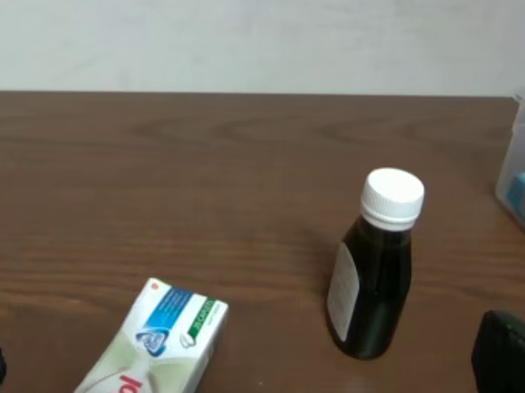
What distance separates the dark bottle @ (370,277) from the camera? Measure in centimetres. 26.6 centimetres.
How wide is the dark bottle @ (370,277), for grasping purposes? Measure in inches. 1.6 inches.
